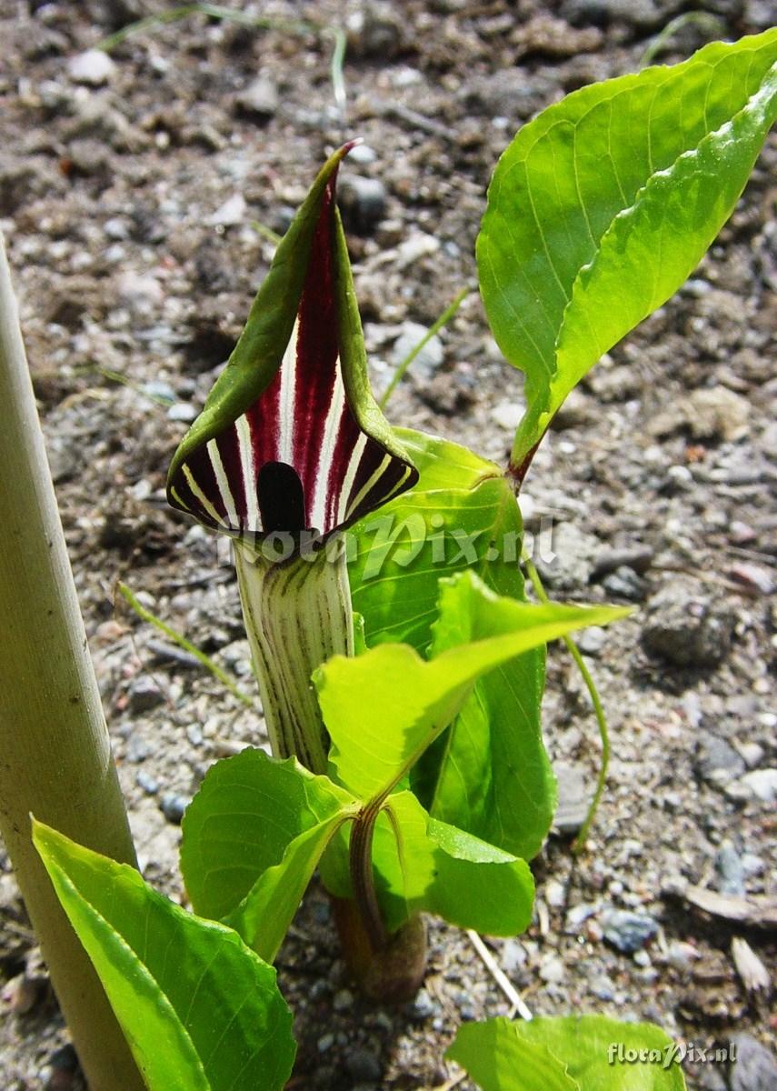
Operator: What's the distance from my viewpoint to the striped flower tube at (293,464)?
a) 6.9 centimeters
b) 29.6 centimeters
c) 14.3 centimeters
d) 61.4 centimeters
Robot: b
Operator: Does a 4 centimeters opening suffice to grasp the stone at (688,626) across its width?
a) Yes
b) No
Robot: a
Operator: So how far away from us is the large green leaf at (405,606) in this picture?
a) 54.0 centimeters
b) 19.5 centimeters
c) 90.1 centimeters
d) 32.4 centimeters
Robot: d
Operator: I'm curious how wide the striped flower tube at (293,464) is.
a) 6.0 centimeters
b) 4.0 centimeters
Robot: b
Operator: Width of the plant stem at (596,709) please.
Robot: 0.2 centimeters.
